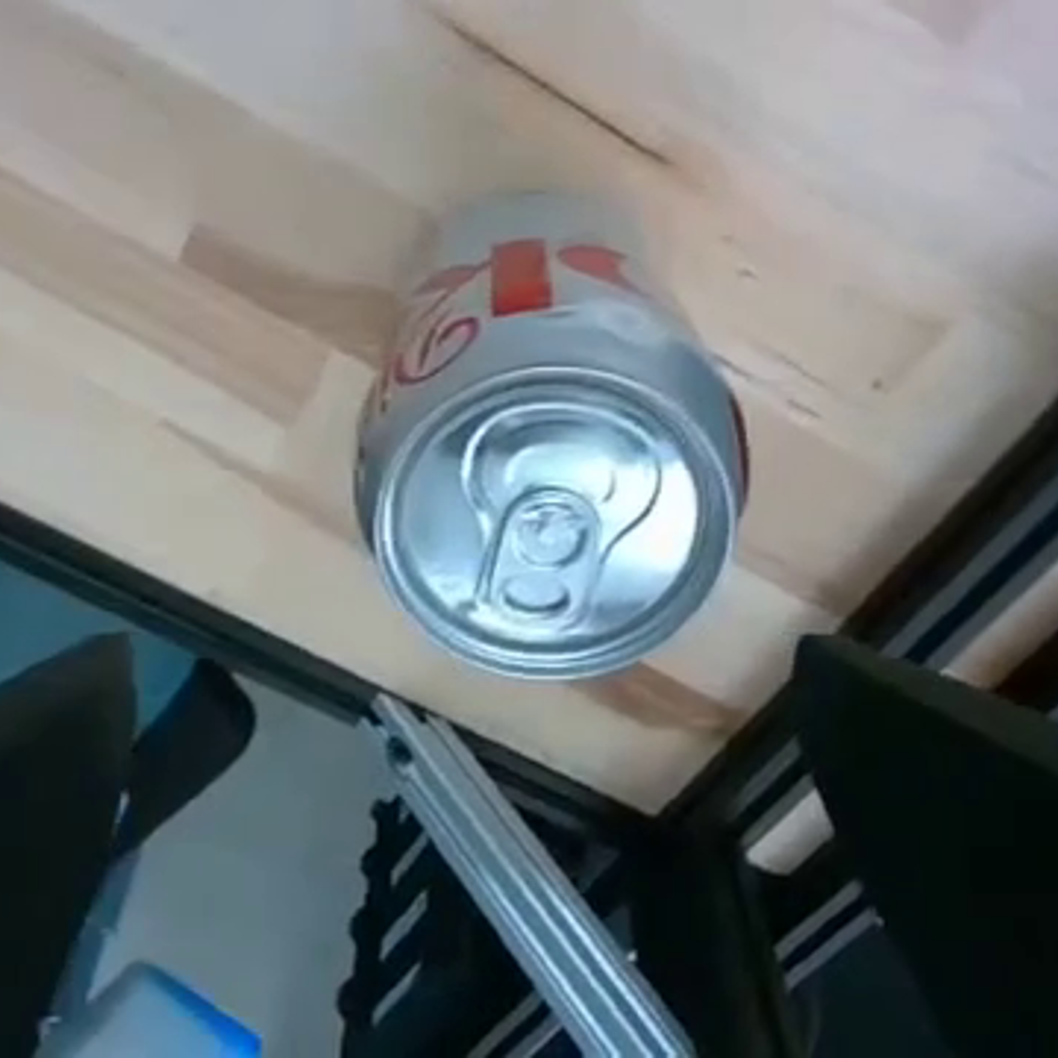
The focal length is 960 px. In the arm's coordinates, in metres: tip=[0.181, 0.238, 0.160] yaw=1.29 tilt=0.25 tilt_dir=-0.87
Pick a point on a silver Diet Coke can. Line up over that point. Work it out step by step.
Silver Diet Coke can: pixel (556, 515)
Spot straight below the gripper: (506, 479)
Error right in the picture: about 0.008 m
Error up in the picture: about -0.006 m
Picture right, in the arm's axes = (cos(yaw), sin(yaw)) = (cos(1.29), sin(1.29)) = (0.277, 0.961)
Picture up, in the arm's axes = (-sin(yaw), cos(yaw)) = (-0.961, 0.277)
Move = error right * picture right + error up * picture up = 0.008 * (0.277, 0.961) + (-0.006) * (-0.961, 0.277) = (0.008, 0.006) m
New position = tip + move = (0.181, 0.238) + (0.008, 0.006) = (0.189, 0.244) m
Distance to move = sqrt(0.008^2 + 0.006^2) = 0.010 m
Lined up to begin with (within 0.02 m)? 0.010 < 0.02, so yes
